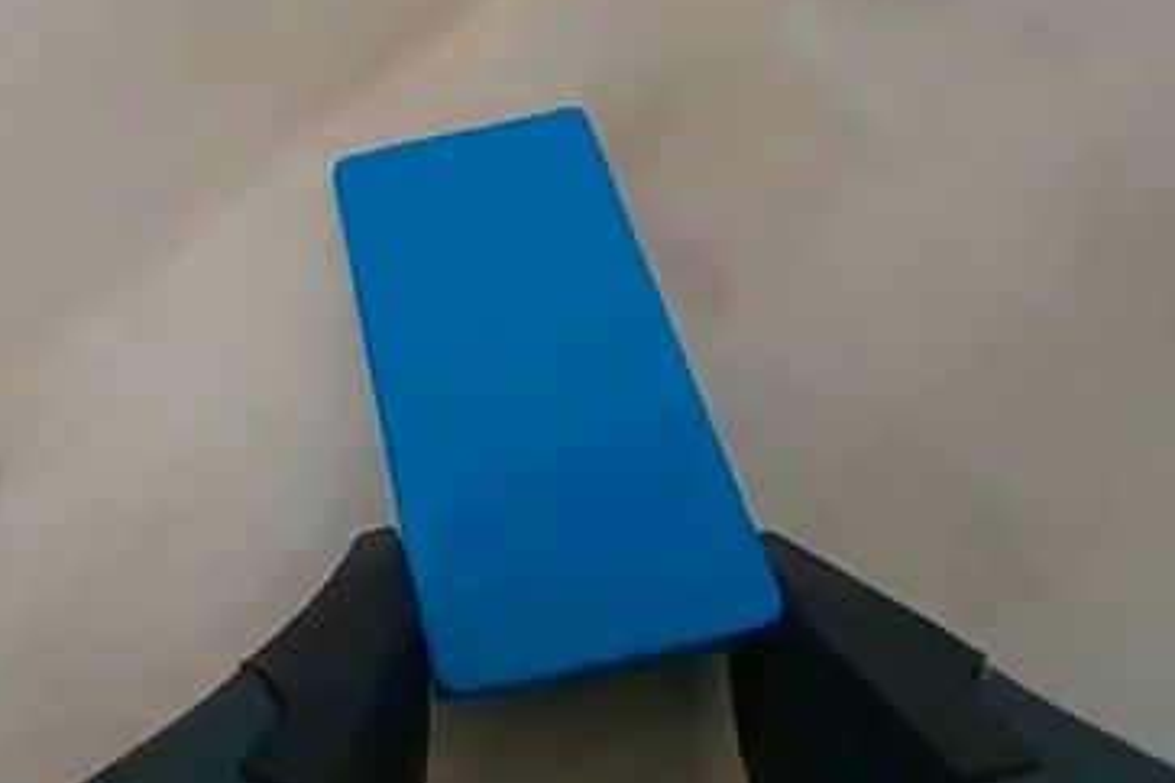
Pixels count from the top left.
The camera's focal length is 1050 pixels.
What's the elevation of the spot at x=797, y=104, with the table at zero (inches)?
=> 0.0 inches
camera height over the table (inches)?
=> 4.5 inches
